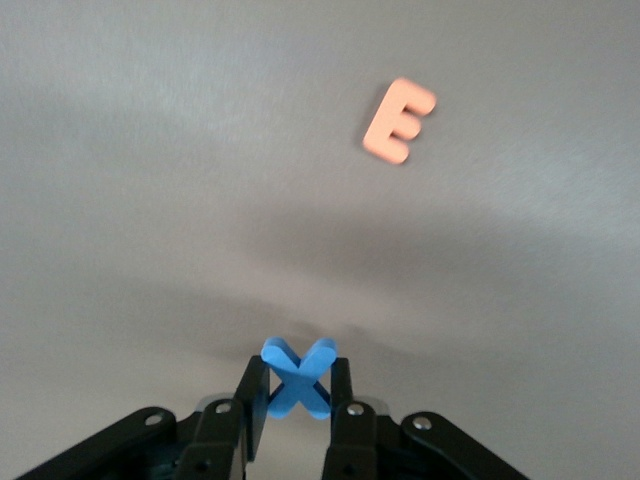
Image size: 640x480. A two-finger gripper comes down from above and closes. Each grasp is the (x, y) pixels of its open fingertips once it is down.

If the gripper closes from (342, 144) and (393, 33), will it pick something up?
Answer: No

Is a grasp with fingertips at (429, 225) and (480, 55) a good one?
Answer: No

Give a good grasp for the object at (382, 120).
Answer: [[353, 99], [438, 145]]

